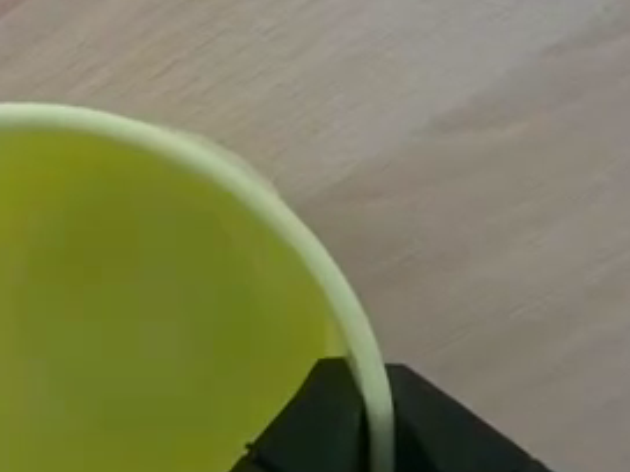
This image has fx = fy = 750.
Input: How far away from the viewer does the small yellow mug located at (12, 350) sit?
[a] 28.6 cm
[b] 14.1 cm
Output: b
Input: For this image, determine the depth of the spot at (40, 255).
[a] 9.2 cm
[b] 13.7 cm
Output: b
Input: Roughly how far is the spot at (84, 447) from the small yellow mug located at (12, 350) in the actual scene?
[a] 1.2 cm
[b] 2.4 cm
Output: b
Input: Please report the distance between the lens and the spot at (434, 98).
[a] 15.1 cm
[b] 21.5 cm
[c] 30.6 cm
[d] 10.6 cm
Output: b
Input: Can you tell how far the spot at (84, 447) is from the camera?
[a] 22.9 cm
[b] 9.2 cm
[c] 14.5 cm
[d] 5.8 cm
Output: c
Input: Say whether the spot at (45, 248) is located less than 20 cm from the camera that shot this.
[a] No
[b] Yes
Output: b
